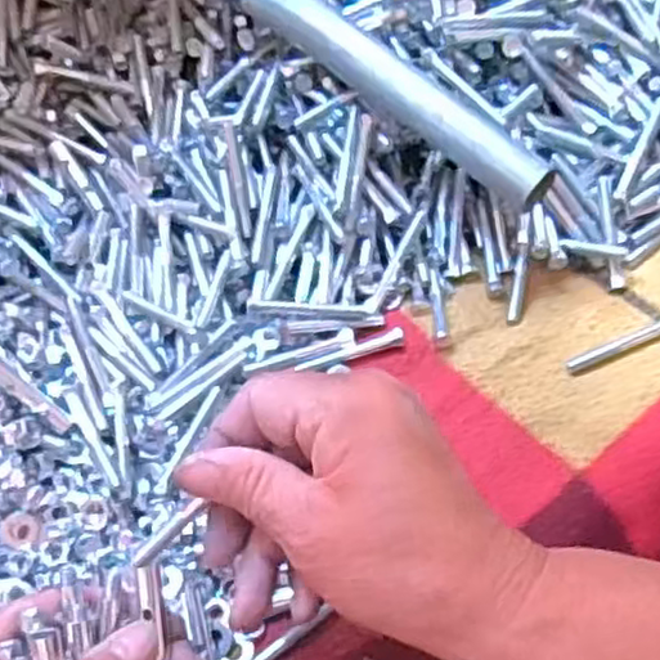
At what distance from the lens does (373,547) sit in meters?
0.256

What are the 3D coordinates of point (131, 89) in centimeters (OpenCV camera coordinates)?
(-10.9, -13.1, 51.2)

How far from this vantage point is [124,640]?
0.297 metres

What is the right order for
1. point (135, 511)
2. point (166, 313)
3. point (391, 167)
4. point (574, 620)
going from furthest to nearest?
point (391, 167)
point (166, 313)
point (135, 511)
point (574, 620)

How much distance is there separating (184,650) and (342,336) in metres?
0.184

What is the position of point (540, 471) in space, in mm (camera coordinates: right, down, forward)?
(98, 66, 395)

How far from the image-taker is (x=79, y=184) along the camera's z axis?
0.479 m

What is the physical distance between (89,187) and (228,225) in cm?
8.0

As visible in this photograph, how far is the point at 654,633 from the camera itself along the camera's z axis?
0.243 meters

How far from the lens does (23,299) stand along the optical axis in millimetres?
444

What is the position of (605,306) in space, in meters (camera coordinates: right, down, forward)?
(0.140, -0.011, 0.443)

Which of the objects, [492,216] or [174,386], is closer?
[174,386]

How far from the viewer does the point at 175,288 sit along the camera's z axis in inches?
17.86

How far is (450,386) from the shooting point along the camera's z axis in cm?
42.8

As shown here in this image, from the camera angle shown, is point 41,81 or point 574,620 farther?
point 41,81

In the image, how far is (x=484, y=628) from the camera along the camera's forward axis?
9.80 inches

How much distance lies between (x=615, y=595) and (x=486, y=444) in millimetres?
159

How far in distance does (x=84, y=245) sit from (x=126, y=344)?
0.209 ft

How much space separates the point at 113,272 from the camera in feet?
1.497

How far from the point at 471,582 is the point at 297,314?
21.8 cm

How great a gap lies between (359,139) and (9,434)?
225 mm

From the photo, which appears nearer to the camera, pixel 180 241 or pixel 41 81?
pixel 180 241

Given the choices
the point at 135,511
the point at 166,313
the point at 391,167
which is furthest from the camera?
the point at 391,167
